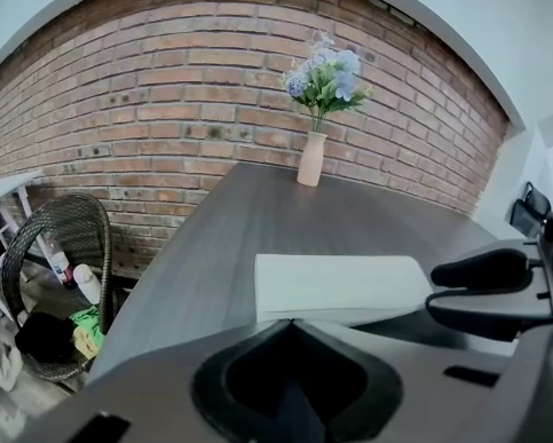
<question>How far away from the viewer does the surface at (171,101) sit? Round it.</question>
<answer>about 45 centimeters</answer>
<question>Between the surface at (372,373) and the surface at (400,227), which is at greater depth?</question>
<answer>the surface at (400,227)</answer>
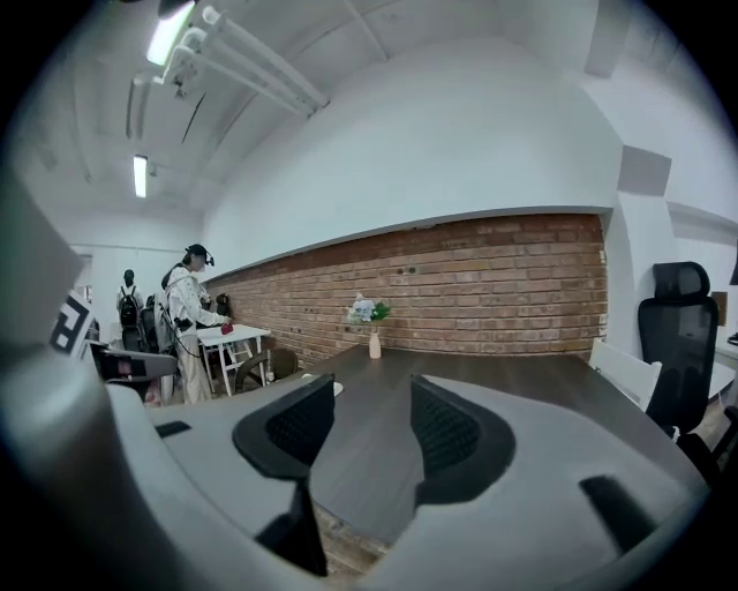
<question>How far away from the viewer does the surface at (309,206) sit? Round it.</question>
<answer>about 112 centimeters</answer>
<question>Between the surface at (421,274) and the surface at (362,285), which is at greater depth?</question>
<answer>the surface at (362,285)</answer>
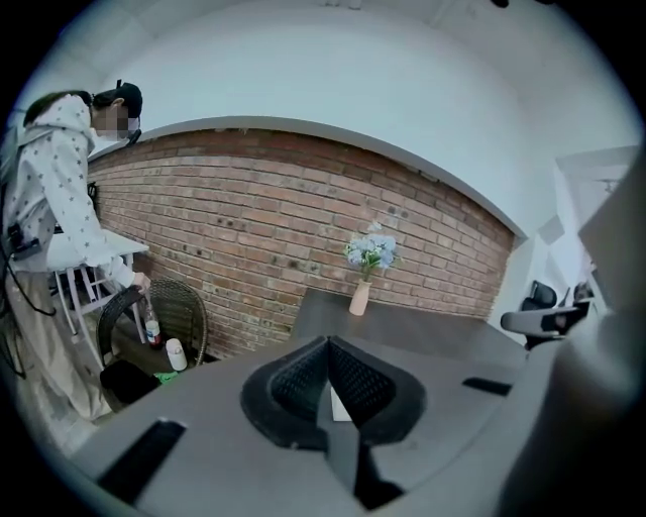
<question>How far away from the viewer does the surface at (455,310) sit? Round it.</question>
<answer>about 76 centimeters</answer>
<question>Between the surface at (438,269) and the surface at (443,163), which is at greater depth?</question>
<answer>the surface at (438,269)</answer>
